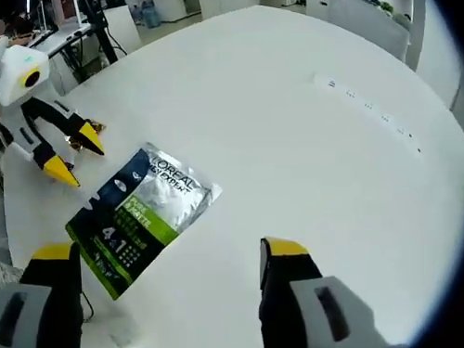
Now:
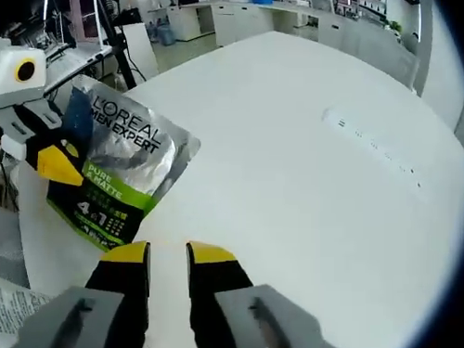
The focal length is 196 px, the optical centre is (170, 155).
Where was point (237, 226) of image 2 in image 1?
[224, 188]
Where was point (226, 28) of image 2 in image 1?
[212, 7]
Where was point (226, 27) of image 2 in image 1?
[212, 6]
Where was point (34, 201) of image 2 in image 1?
[18, 183]
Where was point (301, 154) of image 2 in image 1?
[290, 113]
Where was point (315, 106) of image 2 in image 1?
[303, 69]
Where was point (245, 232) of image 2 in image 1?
[233, 194]
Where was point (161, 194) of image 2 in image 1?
moved
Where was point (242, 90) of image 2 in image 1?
[225, 56]
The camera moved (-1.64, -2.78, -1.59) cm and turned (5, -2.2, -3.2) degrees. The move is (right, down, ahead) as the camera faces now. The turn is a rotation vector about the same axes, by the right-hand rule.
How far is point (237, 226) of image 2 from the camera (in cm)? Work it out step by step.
Same point in image 1: (224, 188)
Lens distortion: too large to triangulate
Depth by eye ~ 20.6 cm
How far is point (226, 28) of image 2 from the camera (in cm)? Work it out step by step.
Same point in image 1: (212, 7)
Lens distortion: too large to triangulate
Depth by eye ~ 224.6 cm
